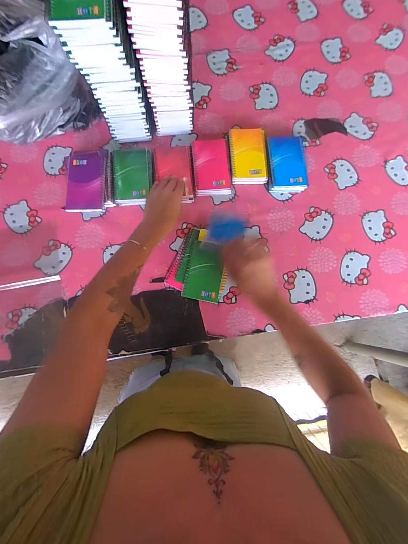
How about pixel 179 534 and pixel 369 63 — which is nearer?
pixel 179 534

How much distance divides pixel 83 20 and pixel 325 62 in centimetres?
65.0

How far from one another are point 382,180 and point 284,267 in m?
0.359

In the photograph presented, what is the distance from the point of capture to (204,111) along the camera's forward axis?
0.655 metres

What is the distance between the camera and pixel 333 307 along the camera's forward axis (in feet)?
1.922

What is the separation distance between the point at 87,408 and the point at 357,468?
27.3 cm

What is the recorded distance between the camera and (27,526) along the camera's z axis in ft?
0.517

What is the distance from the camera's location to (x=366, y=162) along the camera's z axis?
2.106 feet

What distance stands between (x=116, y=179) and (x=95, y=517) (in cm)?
57.6

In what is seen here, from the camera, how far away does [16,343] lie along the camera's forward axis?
55.1 centimetres

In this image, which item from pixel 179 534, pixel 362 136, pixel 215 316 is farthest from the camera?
pixel 362 136

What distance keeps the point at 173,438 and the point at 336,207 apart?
24.38 inches

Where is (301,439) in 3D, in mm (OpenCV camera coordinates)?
(102, 175, 257)

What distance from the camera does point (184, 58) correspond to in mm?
452

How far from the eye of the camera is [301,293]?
58.6 centimetres

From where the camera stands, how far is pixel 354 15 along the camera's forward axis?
724 mm

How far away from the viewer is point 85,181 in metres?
0.562

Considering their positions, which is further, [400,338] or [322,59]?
[400,338]

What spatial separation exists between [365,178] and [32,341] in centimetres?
89.9

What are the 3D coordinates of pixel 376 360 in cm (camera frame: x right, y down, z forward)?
(90.5, 46.5, 129.2)

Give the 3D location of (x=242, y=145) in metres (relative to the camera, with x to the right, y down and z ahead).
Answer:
(0.094, -0.311, 0.607)

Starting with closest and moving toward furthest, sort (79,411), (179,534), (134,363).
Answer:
(179,534), (79,411), (134,363)

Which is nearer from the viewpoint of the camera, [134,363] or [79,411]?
[79,411]
